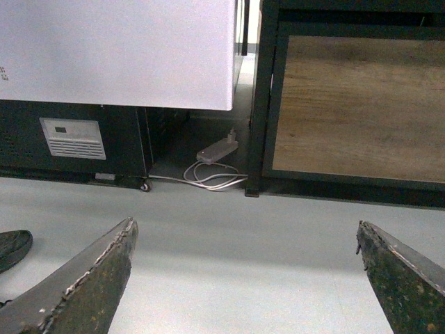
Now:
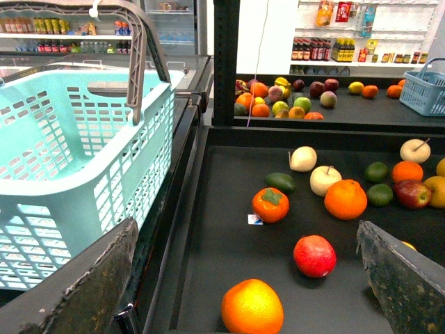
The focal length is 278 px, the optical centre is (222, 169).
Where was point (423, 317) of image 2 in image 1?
on the gripper
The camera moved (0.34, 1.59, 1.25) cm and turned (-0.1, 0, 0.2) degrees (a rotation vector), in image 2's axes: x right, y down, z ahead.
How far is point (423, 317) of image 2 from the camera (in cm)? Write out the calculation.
Same point in image 1: it moves with the camera, so can't triangulate
Estimated depth ≈ 7.3 cm
